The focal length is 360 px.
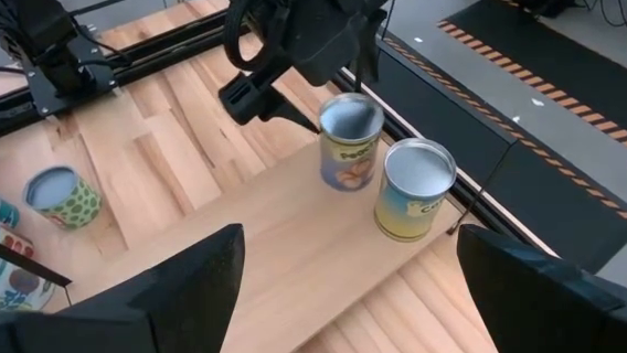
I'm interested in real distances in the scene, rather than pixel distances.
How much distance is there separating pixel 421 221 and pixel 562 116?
5.730ft

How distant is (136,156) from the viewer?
0.543 meters

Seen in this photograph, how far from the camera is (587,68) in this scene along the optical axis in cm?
186.3

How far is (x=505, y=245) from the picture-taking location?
8.6 cm

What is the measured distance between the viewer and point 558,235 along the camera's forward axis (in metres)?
1.346

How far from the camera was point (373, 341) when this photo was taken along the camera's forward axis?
38.3cm

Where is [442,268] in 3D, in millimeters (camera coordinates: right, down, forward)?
(154, 110, 424)

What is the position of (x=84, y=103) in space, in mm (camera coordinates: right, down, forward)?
(-379, -122, 599)

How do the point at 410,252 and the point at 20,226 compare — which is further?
the point at 20,226

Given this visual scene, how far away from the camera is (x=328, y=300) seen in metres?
0.367

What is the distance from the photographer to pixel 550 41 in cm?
200.9

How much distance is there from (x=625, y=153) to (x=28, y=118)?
2.085 metres

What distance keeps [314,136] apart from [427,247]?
0.233 metres

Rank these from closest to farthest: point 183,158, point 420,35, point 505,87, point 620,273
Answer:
point 183,158 < point 620,273 < point 505,87 < point 420,35

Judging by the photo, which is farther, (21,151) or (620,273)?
(620,273)

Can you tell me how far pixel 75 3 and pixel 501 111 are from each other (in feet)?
8.819

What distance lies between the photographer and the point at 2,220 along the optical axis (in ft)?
1.525

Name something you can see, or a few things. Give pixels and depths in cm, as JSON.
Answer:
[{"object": "silver-topped can", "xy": [349, 140], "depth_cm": 36.2}]
